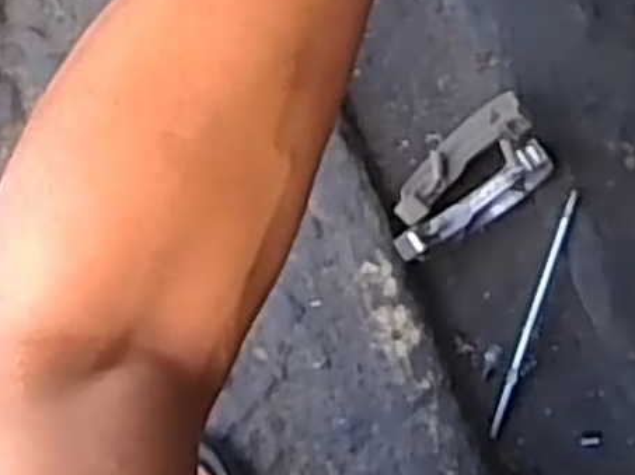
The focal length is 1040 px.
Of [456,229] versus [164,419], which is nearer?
[164,419]

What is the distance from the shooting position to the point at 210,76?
0.308m

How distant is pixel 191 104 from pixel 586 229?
474 millimetres

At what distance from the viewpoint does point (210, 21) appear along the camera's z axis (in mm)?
311

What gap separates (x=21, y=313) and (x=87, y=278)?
2.0 centimetres

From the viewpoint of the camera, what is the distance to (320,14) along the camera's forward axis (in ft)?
1.080

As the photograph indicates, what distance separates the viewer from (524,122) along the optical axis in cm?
67.2

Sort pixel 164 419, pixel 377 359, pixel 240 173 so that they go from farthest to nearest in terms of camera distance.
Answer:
pixel 377 359
pixel 240 173
pixel 164 419

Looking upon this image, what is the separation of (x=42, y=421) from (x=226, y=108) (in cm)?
10.5

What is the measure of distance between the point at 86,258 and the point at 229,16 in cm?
8.4

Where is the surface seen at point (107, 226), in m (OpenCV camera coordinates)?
(-0.060, -0.003, 0.295)

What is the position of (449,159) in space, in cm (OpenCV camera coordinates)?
(9.3, -5.5, 72.9)

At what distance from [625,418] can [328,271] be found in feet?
0.769

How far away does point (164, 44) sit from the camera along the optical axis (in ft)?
1.013

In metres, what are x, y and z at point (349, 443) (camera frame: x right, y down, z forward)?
(0.022, 0.143, 0.720)

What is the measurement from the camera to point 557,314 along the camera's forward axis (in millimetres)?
745

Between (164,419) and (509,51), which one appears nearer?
(164,419)

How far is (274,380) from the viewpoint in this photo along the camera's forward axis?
728 millimetres

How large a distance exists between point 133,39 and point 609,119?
496 millimetres

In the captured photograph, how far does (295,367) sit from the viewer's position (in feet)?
2.389

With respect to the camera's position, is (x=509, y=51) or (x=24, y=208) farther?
(x=509, y=51)

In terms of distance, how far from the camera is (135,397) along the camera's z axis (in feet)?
0.941

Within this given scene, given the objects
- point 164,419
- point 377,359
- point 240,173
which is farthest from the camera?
point 377,359
